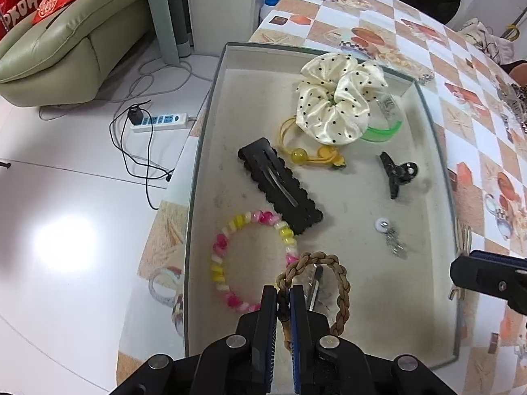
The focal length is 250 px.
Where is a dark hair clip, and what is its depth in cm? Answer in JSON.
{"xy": [282, 190], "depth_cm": 18.7}
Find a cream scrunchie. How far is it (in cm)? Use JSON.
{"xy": [336, 89], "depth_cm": 18.0}
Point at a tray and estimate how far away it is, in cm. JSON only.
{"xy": [401, 308], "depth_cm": 18.8}
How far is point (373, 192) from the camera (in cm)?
20.7
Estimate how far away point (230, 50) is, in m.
0.194
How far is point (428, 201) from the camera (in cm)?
21.5
